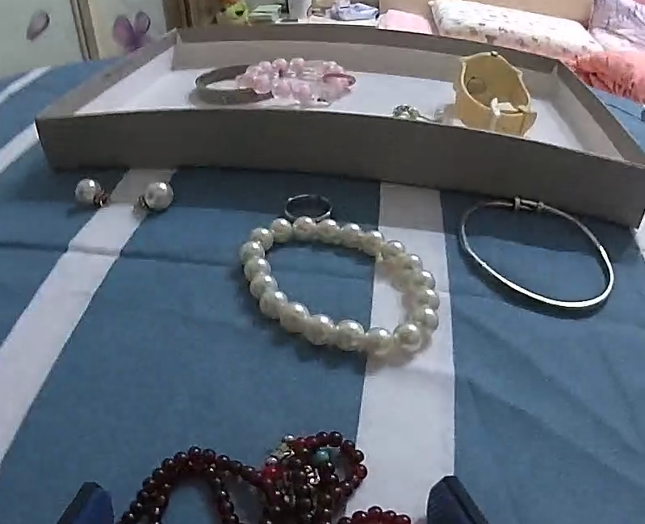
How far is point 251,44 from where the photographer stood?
1.291ft

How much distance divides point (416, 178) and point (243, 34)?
9.85 inches

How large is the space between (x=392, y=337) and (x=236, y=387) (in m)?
0.050

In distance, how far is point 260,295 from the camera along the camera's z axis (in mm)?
168

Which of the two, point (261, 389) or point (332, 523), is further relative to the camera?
point (261, 389)

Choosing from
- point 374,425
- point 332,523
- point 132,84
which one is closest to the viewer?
point 332,523

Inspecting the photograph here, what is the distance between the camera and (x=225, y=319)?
165mm

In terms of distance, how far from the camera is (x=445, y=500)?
98mm

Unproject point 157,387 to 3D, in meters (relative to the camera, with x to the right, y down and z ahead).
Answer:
(-0.050, 0.037, 0.142)

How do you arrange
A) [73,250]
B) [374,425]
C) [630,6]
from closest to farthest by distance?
[374,425] < [73,250] < [630,6]

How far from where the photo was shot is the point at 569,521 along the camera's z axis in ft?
0.357

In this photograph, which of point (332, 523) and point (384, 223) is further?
point (384, 223)

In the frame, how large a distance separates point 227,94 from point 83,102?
0.094 metres

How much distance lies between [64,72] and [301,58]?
10.22 inches

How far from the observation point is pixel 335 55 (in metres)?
0.384

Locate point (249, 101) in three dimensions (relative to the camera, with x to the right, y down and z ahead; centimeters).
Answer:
(-4.6, -10.9, 32.0)

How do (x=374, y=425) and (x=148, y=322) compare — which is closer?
(x=374, y=425)

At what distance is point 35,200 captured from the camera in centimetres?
23.6

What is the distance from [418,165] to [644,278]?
0.116 m

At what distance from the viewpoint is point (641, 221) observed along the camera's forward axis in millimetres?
215

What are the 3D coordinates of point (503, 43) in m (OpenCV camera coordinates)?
(0.661, -0.818, 1.616)

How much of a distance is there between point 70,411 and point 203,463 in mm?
49

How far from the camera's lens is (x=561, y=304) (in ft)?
0.561
